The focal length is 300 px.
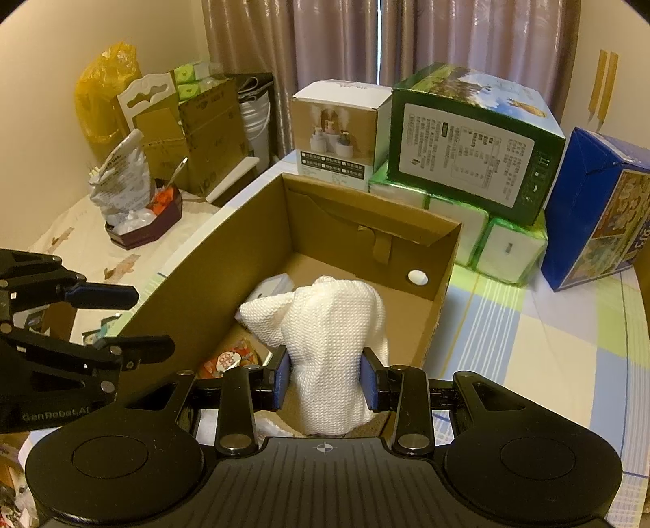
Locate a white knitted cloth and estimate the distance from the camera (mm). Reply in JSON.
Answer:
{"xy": [333, 321], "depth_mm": 129}

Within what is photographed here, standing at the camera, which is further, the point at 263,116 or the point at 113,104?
the point at 263,116

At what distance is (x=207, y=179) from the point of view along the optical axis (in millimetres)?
1100

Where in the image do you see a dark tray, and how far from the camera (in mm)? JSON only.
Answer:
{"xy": [146, 228], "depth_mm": 863}

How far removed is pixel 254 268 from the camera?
13.98 inches

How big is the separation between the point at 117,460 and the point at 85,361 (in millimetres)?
89

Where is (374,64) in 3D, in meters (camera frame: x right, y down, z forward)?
(0.221, -0.949, 1.074)

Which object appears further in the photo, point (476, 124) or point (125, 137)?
point (125, 137)

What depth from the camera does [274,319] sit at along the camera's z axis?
0.465 ft

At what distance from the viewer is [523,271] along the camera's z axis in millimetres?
350

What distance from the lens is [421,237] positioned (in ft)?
0.97

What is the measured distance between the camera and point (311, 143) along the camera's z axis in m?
0.42

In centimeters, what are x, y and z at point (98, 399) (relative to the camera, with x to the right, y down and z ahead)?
(-9.6, 5.0, 9.6)

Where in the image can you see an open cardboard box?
(443, 276)

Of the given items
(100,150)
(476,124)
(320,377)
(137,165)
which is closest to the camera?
(320,377)

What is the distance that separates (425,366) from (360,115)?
1.048 feet

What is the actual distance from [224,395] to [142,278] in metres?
0.87

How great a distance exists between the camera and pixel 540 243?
30.6cm

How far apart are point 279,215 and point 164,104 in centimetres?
112.4

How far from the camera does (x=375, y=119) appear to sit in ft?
1.15
